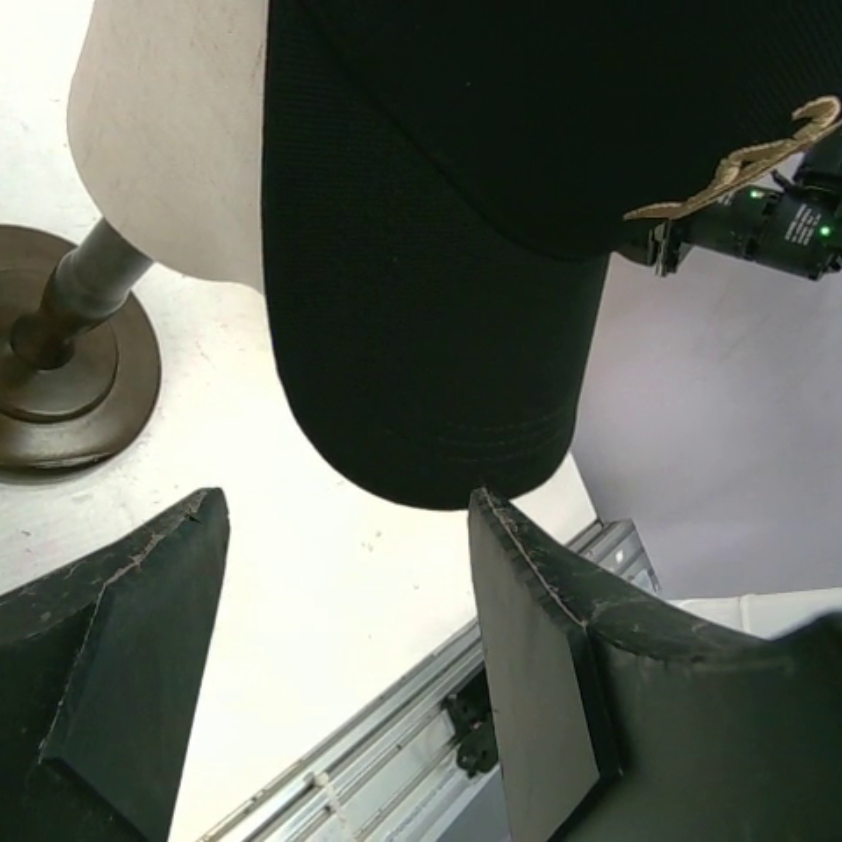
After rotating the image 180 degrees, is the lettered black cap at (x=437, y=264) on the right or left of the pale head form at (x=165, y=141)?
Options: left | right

left

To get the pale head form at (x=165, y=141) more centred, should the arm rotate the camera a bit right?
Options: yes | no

no

